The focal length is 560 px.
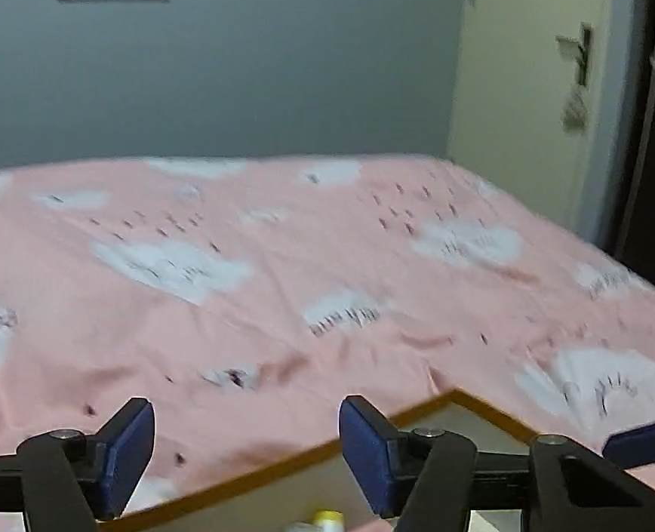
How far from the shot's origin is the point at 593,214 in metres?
2.191

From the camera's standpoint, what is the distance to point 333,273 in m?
0.909

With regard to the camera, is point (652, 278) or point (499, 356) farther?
point (652, 278)

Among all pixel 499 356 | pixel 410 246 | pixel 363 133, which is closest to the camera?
pixel 499 356

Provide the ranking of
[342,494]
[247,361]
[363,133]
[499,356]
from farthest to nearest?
1. [363,133]
2. [247,361]
3. [499,356]
4. [342,494]

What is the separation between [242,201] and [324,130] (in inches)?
56.30

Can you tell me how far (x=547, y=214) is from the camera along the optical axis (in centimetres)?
240.3

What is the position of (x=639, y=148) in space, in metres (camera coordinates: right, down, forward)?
(1.284, -0.473, 2.015)

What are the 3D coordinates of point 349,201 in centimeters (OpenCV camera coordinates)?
(4.8, -13.6, 119.0)

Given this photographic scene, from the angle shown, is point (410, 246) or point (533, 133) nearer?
point (410, 246)

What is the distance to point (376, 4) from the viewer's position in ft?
7.815

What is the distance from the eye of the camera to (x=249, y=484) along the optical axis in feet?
1.114

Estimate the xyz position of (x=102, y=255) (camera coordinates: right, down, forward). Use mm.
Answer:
(-316, -16, 752)

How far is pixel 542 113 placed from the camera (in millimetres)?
2325

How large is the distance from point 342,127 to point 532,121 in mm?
878

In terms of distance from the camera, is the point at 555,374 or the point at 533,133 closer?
the point at 555,374

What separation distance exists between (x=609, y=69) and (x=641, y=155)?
0.360m

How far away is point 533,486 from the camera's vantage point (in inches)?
3.37

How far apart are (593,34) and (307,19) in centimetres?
121.8

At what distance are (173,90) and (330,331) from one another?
167.6 cm

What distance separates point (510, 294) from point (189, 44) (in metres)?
1.714

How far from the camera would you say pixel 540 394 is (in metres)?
0.519

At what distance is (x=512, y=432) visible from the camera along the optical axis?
40.1 cm
